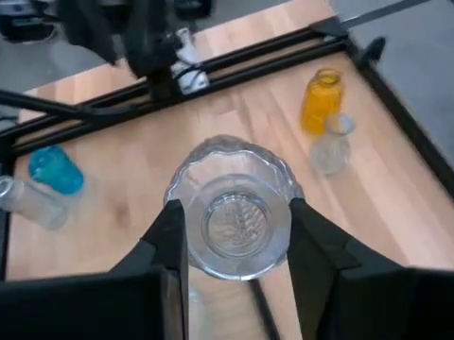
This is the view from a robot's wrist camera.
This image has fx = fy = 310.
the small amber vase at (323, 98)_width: 5.5 centimeters.
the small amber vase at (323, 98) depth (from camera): 47.9 centimeters.
